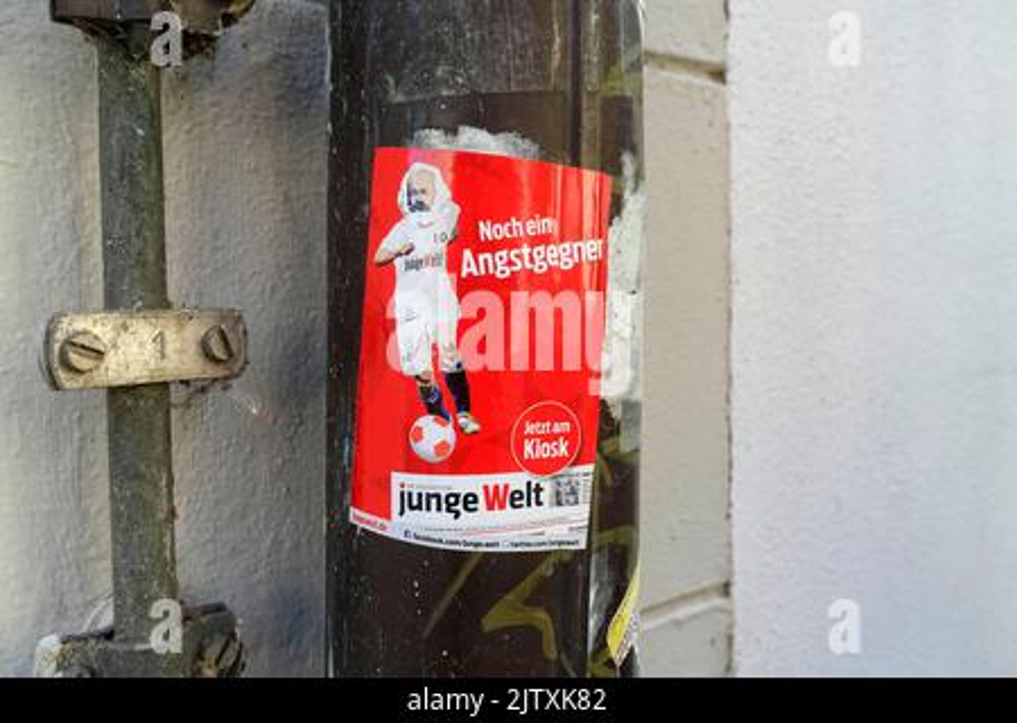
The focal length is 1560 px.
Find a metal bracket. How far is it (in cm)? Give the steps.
Position in the image: (143, 349)
Endpoints: (44, 353), (245, 342)
Size in the image = sqrt((245 - 44)**2 + (353 - 342)**2) = 201 px
True size ~ 5.3 cm
Distance from the camera = focal length * true size / size in the image = 1560 * 5.3 / 201 = 41.1 cm
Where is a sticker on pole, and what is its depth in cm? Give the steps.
Position in the image: (482, 353)
Endpoints: (473, 547), (487, 154)
Size in the image = sqrt((487 - 473)**2 + (547 - 154)**2) = 393 px
True size ~ 10.3 cm
Distance from the camera = focal length * true size / size in the image = 1560 * 10.3 / 393 = 40.9 cm
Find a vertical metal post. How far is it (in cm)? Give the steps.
Position in the image: (136, 292)
Endpoints: (132, 25), (145, 640)
Size in the image = sqrt((145 - 132)**2 + (640 - 25)**2) = 615 px
True size ~ 16.4 cm
Distance from the camera = focal length * true size / size in the image = 1560 * 16.4 / 615 = 41.6 cm
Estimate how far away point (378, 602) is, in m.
0.423
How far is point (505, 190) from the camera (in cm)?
40.3
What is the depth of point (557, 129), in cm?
40.8
